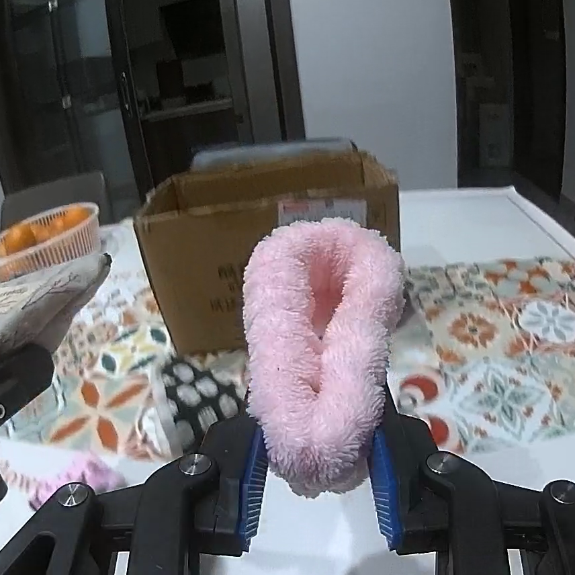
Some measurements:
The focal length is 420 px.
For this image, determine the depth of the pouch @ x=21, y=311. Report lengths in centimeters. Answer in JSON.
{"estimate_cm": 12.2}
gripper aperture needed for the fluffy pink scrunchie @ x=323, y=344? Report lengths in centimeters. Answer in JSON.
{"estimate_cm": 3.7}
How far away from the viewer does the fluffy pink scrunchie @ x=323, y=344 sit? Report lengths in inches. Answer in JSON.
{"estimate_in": 4.3}
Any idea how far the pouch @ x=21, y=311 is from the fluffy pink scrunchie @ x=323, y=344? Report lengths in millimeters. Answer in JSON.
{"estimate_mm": 109}
